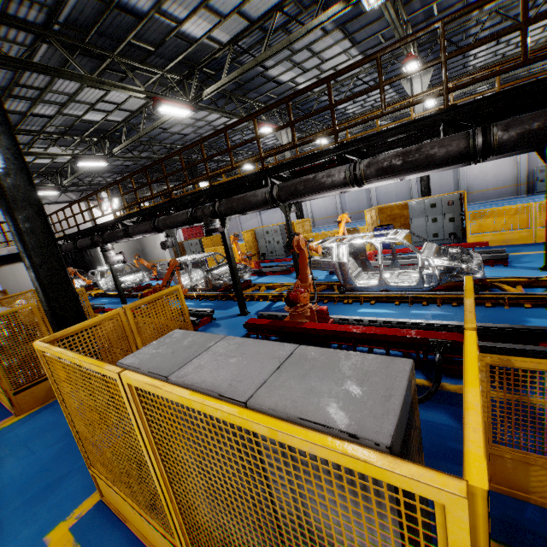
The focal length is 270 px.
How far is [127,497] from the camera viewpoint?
2879 millimetres

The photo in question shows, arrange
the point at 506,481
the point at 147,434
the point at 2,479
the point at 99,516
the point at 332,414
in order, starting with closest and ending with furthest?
the point at 332,414, the point at 147,434, the point at 506,481, the point at 99,516, the point at 2,479

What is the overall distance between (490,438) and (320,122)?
2359cm

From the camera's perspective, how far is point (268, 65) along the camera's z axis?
11.9 metres

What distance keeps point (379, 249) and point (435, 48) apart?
1331 cm

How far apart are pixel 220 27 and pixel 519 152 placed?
32.1 feet

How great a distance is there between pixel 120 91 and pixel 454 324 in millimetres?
11814

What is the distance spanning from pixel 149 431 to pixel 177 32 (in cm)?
1131

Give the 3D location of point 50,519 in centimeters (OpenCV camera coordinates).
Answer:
(-278, 307, 342)

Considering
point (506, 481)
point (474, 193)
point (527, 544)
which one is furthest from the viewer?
point (474, 193)

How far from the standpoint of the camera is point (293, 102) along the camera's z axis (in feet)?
54.3

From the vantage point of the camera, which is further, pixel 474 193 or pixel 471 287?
pixel 474 193

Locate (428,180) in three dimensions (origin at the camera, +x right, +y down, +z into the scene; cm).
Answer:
(788, -471, 1389)

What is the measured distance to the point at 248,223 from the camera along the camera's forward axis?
40.8 m

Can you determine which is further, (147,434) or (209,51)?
(209,51)

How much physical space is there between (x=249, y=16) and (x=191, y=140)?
12.0m

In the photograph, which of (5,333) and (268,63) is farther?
(268,63)

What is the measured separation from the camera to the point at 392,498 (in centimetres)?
106

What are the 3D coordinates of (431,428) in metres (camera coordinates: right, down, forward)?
(2.05, 2.02, 3.55)

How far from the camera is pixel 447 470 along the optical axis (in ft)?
9.87

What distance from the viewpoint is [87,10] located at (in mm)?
7246

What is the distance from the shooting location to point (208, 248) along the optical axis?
20078mm

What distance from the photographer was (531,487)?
2.55 metres
